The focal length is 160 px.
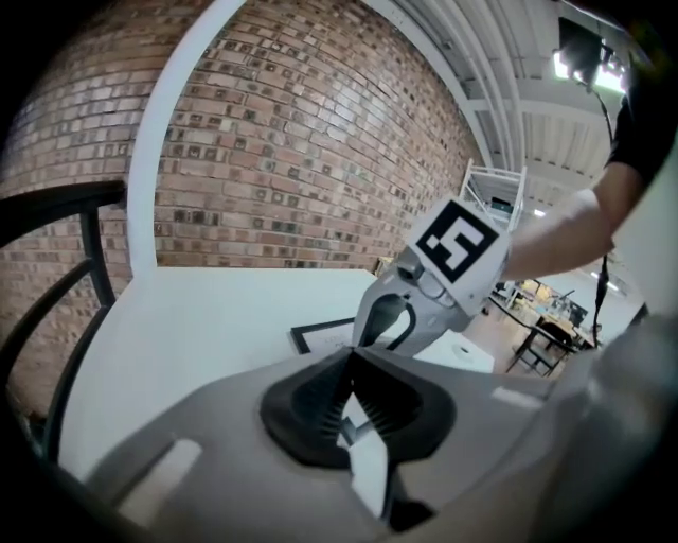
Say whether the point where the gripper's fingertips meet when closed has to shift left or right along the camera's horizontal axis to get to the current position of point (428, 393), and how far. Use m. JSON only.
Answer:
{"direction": "right", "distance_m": 0.025}

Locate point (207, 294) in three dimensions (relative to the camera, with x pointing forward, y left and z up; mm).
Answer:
(273, 283, -53)

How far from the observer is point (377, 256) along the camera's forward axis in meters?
1.14

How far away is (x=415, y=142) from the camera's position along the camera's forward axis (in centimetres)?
88.9

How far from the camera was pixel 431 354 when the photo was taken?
30.7 cm

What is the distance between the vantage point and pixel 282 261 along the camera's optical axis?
0.76 m

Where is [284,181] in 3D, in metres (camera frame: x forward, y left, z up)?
(0.612, 0.247, 0.374)

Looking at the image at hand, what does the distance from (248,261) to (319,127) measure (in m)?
0.69

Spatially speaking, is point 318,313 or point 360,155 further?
point 360,155

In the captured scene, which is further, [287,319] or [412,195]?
[412,195]

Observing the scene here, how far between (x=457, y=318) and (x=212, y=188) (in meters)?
0.78

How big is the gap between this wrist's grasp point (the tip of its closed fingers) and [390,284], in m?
0.09

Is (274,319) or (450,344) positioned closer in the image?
(274,319)

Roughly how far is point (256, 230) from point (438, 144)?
1525 millimetres

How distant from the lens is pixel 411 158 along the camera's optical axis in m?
0.93

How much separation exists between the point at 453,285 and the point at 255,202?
71.3 centimetres

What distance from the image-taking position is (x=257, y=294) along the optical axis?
1.111 ft

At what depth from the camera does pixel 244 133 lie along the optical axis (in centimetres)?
43.8

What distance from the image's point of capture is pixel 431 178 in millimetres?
1133

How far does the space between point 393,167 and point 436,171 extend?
597mm

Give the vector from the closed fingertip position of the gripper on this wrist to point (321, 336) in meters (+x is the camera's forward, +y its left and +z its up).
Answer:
(0.167, 0.046, -0.071)

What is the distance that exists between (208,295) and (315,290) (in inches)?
10.33

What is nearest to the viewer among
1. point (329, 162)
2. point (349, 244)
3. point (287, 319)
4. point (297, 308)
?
point (287, 319)

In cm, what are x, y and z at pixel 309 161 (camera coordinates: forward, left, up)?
(62.7, 14.4, 48.1)

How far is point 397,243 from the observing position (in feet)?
3.98

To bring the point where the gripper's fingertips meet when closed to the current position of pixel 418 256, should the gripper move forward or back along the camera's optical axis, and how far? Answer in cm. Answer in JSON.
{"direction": "forward", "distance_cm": 2.6}

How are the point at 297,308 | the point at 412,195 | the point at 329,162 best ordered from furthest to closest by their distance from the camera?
the point at 412,195 → the point at 329,162 → the point at 297,308
